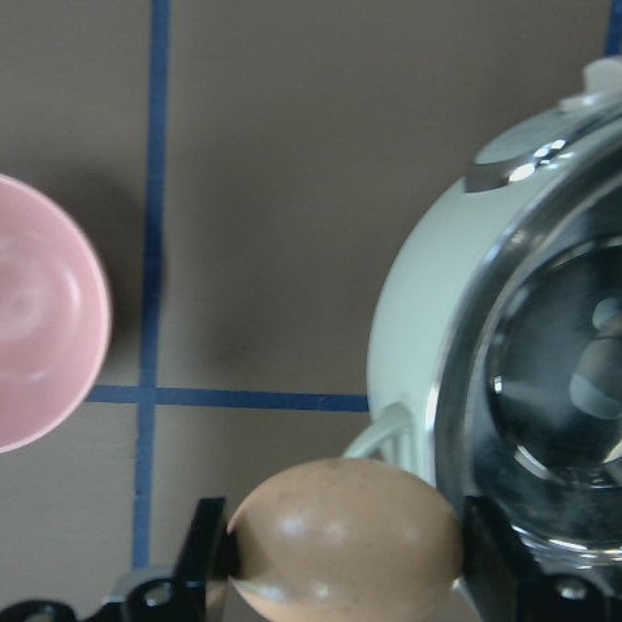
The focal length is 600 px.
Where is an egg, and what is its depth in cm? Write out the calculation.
Location: (344, 540)
Edge pixels: (234, 540), (459, 540)
Apparent size = 459 - 234 = 225 px
True size ~ 5.4 cm
Depth = focal length * true size / apparent size = 600 * 5.4 / 225 = 14.4 cm
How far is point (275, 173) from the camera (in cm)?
32.1
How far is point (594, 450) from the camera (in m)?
0.313
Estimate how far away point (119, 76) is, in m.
0.311
